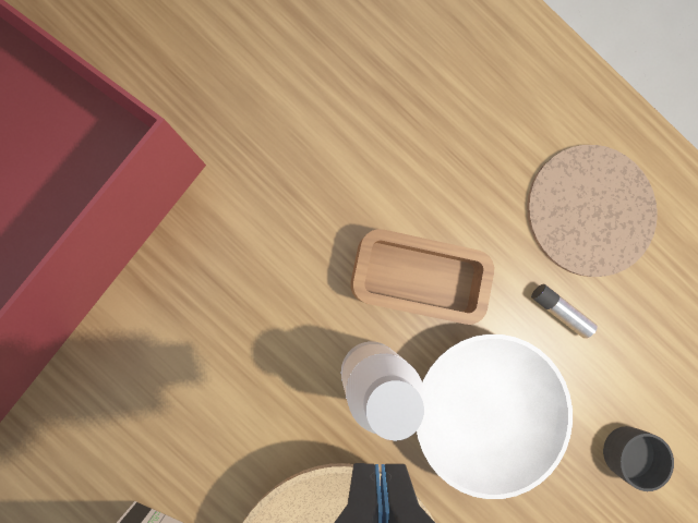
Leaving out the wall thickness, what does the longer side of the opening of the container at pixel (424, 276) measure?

8 centimeters.

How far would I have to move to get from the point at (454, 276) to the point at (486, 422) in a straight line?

11 centimeters.

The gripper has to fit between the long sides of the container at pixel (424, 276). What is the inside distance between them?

4 centimeters.

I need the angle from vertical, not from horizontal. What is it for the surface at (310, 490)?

56°.

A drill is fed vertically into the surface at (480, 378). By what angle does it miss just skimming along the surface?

90°.

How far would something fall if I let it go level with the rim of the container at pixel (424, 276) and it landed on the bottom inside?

2 centimeters.

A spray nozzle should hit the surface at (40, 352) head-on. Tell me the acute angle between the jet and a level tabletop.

0°.

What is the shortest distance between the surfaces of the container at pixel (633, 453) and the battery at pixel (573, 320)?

7 centimeters.

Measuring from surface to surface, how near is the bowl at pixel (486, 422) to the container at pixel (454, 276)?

1 centimeter.

